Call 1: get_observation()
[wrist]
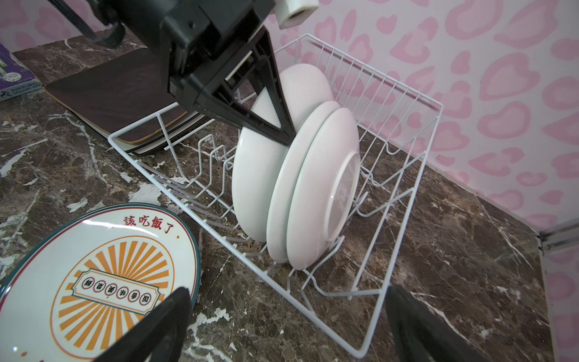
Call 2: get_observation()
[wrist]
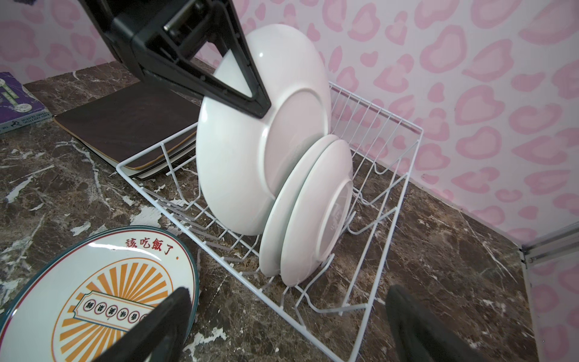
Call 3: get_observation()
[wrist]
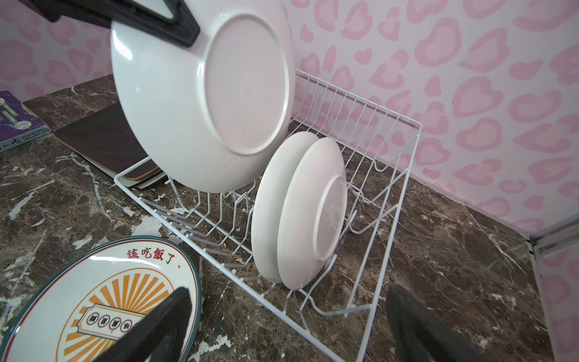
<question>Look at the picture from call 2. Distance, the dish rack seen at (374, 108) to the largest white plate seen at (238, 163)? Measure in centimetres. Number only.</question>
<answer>45.0</answer>
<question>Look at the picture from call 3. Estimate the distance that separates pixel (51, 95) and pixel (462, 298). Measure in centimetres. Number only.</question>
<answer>96.5</answer>
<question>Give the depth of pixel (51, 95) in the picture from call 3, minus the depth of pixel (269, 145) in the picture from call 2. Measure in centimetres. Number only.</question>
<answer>31.8</answer>
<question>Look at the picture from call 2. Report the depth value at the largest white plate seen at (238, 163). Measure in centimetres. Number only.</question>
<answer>16.0</answer>
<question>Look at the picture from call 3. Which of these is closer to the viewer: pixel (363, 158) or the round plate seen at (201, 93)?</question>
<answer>round plate seen at (201, 93)</answer>
